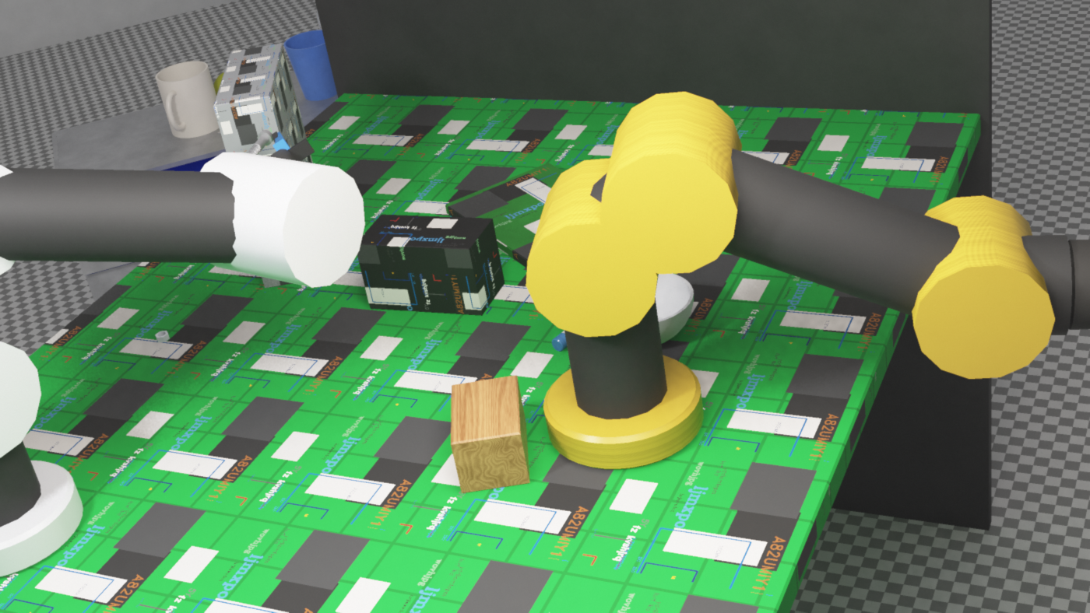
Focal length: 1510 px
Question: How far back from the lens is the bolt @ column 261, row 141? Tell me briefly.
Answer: The camera is 155 cm from the bolt @ column 261, row 141.

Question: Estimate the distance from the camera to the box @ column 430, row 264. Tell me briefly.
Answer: I'd say 156 cm.

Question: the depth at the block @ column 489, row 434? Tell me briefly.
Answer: I'd say 129 cm.

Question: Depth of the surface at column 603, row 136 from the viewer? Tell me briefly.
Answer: About 191 cm.

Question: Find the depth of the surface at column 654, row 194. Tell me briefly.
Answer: It's about 117 cm away.

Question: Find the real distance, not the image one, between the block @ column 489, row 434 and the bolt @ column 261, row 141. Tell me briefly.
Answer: 45 cm

